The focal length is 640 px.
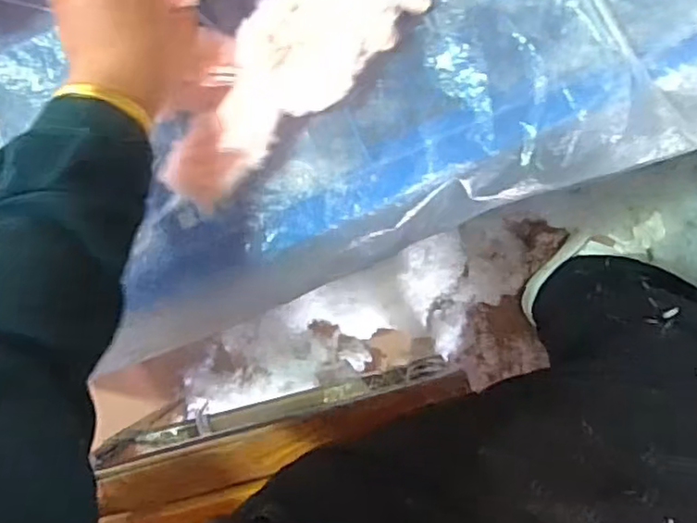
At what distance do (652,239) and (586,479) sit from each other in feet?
1.647

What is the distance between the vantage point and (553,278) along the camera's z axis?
826 mm

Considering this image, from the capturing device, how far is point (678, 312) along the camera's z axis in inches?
20.22

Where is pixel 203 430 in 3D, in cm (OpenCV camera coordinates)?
(-16.7, 19.1, 73.9)

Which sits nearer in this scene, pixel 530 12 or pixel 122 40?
pixel 122 40

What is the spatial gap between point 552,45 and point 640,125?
0.088m

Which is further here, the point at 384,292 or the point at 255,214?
the point at 384,292

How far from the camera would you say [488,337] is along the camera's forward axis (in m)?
0.959

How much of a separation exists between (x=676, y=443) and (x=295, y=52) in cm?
36.8

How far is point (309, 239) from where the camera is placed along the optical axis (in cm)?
45.8

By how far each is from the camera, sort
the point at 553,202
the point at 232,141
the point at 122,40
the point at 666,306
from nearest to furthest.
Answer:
the point at 122,40
the point at 232,141
the point at 666,306
the point at 553,202

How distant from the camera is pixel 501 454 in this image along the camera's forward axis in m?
0.436

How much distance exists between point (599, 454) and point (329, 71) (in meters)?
0.316

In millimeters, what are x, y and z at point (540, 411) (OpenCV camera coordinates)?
(131, 101, 449)

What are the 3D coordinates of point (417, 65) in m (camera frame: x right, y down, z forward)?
(0.051, -0.147, 0.465)

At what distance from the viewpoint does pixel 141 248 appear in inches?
18.39

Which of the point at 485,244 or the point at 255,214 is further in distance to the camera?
the point at 485,244

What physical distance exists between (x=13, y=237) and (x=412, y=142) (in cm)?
26.9

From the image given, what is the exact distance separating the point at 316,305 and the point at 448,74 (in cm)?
49.7

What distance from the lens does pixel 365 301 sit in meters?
0.899

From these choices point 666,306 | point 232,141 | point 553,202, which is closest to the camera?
point 232,141

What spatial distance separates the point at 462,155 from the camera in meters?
0.455

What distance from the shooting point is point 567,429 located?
44.1 cm
